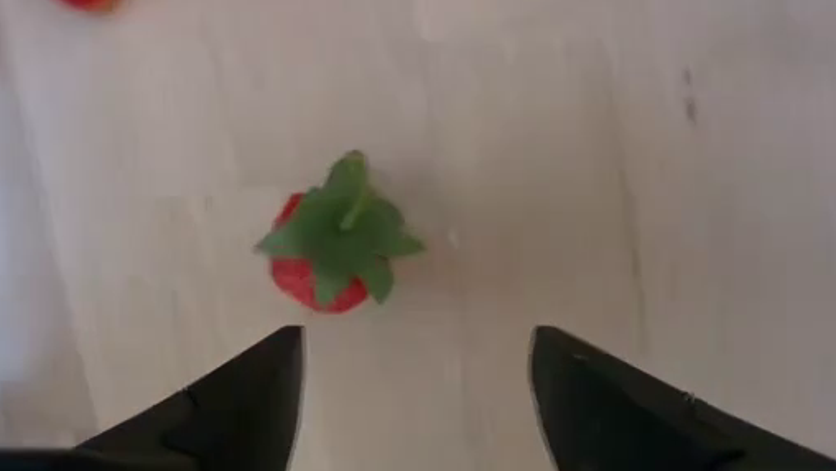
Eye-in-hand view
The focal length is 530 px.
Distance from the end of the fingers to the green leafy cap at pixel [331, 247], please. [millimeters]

approximately 35mm

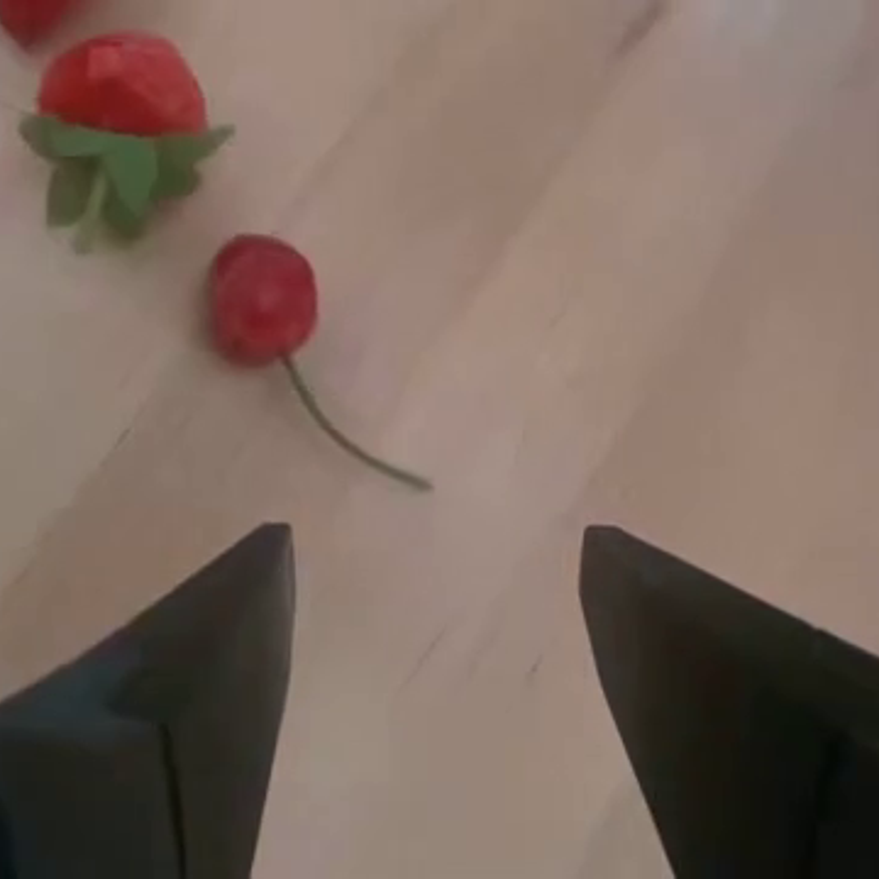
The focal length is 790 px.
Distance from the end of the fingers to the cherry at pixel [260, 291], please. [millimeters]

approximately 70mm

